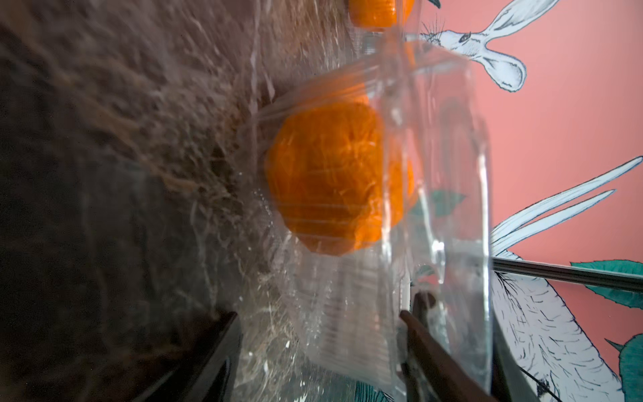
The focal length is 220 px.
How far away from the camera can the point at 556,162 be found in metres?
0.510

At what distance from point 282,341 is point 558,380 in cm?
89.8

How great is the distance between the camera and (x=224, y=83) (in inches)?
3.23

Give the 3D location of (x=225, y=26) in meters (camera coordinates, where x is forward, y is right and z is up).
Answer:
(0.081, -0.032, 0.057)

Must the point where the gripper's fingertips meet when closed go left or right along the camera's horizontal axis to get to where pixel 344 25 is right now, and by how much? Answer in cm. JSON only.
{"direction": "right", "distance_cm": 3.0}

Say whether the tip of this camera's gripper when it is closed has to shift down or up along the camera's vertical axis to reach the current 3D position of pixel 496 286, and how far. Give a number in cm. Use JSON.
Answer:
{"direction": "down", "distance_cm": 24.1}

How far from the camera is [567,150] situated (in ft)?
1.591

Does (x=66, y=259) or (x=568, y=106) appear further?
(x=568, y=106)

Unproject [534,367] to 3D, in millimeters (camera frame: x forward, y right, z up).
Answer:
(627, 609, -450)

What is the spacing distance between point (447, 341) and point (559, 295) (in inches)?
35.16

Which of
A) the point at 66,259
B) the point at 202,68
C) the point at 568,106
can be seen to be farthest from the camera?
the point at 568,106

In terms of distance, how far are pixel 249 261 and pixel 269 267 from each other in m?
0.020

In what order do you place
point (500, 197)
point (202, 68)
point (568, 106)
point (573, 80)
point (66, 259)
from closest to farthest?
point (66, 259) → point (202, 68) → point (573, 80) → point (568, 106) → point (500, 197)

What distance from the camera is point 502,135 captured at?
0.492 metres

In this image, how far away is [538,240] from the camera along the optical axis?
2.283 feet

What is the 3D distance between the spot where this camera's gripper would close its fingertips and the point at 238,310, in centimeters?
3.4

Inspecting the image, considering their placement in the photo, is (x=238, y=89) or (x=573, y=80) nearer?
(x=238, y=89)

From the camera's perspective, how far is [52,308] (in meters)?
0.043

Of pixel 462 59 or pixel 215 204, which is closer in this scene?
pixel 215 204

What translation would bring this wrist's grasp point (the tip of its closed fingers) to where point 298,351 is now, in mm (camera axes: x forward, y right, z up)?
(75, -13, -60)

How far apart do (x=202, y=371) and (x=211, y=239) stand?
0.121ft

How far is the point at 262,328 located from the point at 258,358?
0.014 meters

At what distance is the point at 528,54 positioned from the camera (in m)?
0.383

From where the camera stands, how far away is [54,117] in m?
0.042

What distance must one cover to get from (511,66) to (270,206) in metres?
0.517

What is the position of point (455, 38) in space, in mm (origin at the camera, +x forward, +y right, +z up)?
(391, 243, 255)

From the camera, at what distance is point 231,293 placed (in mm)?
93
